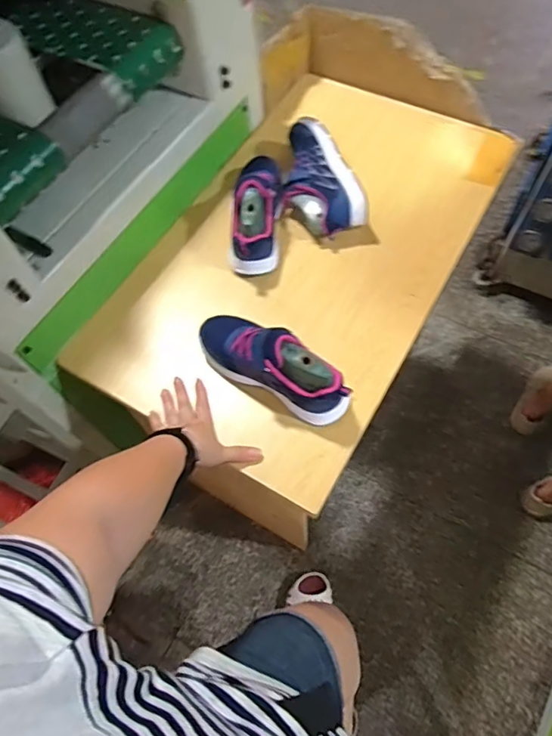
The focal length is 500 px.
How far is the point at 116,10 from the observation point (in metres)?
0.79

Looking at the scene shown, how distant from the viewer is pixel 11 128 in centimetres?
67.1

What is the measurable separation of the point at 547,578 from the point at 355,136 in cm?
118.7

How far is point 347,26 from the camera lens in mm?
929

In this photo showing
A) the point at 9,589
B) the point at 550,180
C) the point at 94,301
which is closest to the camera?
the point at 9,589

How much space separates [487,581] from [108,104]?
4.390 ft

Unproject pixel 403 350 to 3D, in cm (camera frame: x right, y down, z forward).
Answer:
(19.4, -2.7, 76.4)

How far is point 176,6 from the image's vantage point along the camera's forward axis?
72.9 centimetres

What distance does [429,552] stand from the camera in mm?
1317

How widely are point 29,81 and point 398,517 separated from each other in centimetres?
125.9

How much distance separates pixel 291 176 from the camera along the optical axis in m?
0.87

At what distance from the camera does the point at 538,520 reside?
4.426 feet

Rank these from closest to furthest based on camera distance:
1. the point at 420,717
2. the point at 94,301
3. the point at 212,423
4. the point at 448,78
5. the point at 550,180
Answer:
the point at 212,423 → the point at 94,301 → the point at 448,78 → the point at 420,717 → the point at 550,180

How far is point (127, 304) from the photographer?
0.82m

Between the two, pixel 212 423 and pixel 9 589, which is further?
pixel 212 423

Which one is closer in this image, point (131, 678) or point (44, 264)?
point (131, 678)

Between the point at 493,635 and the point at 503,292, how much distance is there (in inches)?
40.68

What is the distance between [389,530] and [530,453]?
1.492ft

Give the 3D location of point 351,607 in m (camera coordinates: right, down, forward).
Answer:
(0.194, 0.617, 1.292)

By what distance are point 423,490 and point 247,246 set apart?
936mm

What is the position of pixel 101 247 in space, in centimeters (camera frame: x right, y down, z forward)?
(-26.8, -18.5, 77.0)

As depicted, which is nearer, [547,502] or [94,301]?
[94,301]

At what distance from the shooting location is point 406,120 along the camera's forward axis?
1.01 m
